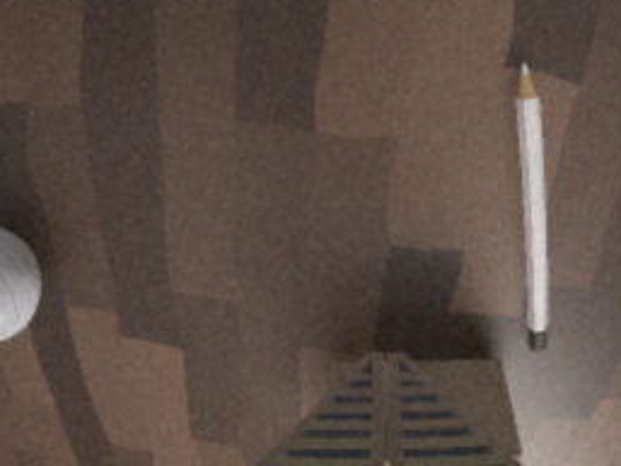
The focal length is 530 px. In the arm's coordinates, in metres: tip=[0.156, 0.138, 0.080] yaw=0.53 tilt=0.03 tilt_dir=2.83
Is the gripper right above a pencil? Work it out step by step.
Pencil: pixel (532, 208)
Where the gripper would land: (387, 265)
Offset right in the image ~ 0.050 m
Offset up in the image ~ 0.028 m
Image right, in the arm's axes = (cos(yaw), sin(yaw)) = (cos(0.53), sin(0.53)) = (0.863, 0.506)
Image up, in the arm's axes = (-sin(yaw), cos(yaw)) = (-0.506, 0.863)
Move = offset right * image right + offset up * image up = 0.050 * (0.863, 0.506) + 0.028 * (-0.506, 0.863) = (0.029, 0.049) m
Target = tip + move = (0.156, 0.138) + (0.029, 0.049) = (0.185, 0.187) m
Length of the move = sqrt(0.029**2 + 0.049**2) = 0.057 m
Lined up (within 0.02 m)? 0.057 >= 0.02, so no
